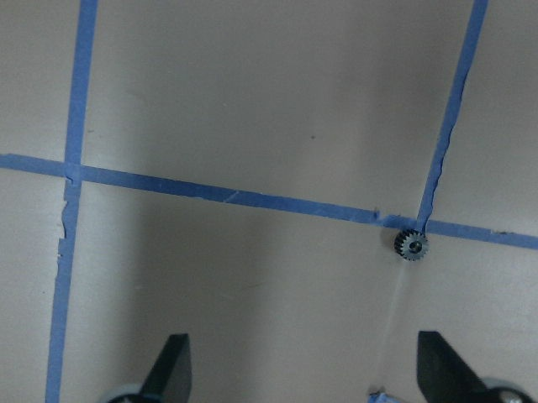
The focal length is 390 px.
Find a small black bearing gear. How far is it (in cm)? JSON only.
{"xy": [409, 243], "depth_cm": 27.9}
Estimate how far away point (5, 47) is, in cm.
23.5
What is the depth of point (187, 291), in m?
0.276
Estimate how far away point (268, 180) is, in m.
0.267
